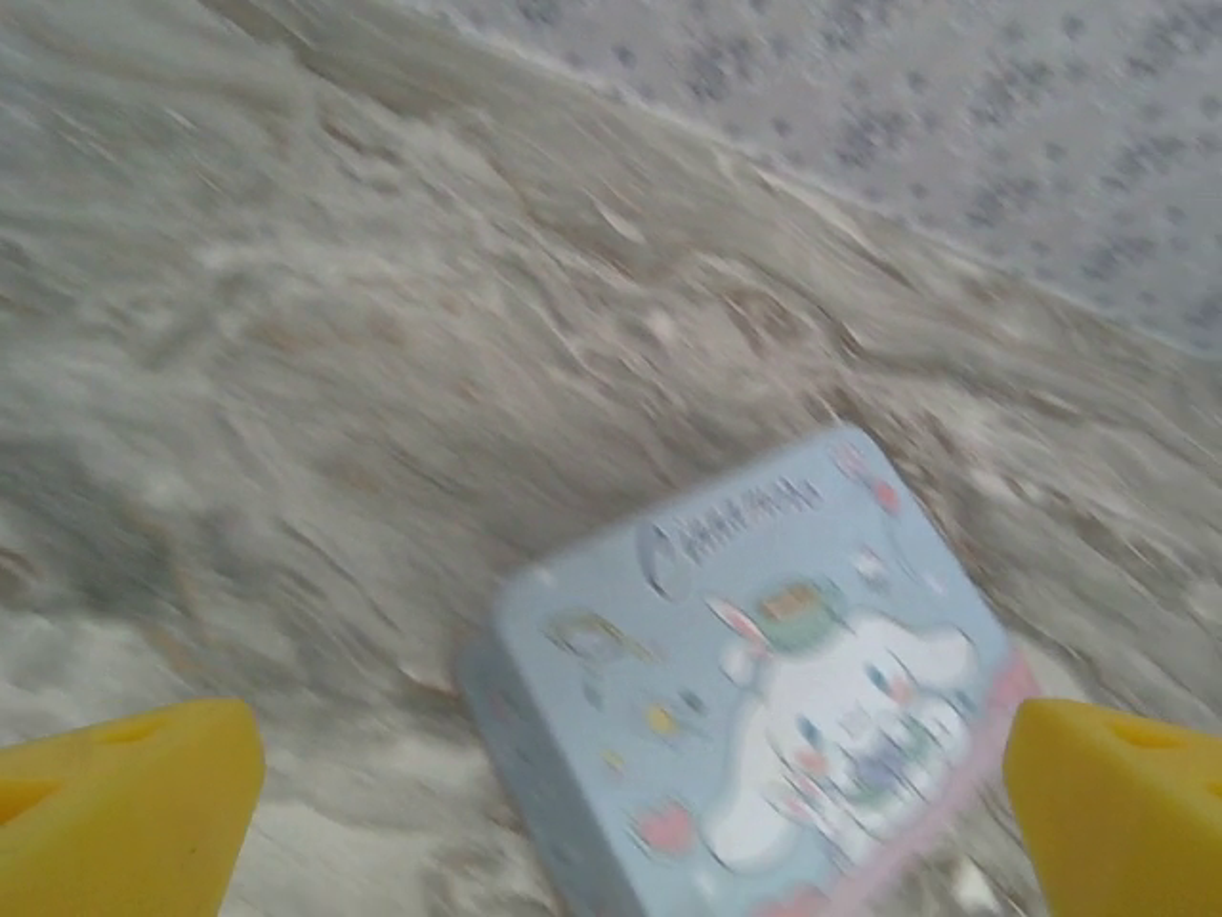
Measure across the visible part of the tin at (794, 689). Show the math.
Physical size: about 18.4 cm
Edge pixels: (524, 819), (982, 600)
Apparent size = sqrt((982 - 524)^2 + (819 - 600)^2) = 508 px
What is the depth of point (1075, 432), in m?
0.498
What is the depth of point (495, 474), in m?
0.314
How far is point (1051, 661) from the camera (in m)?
0.388
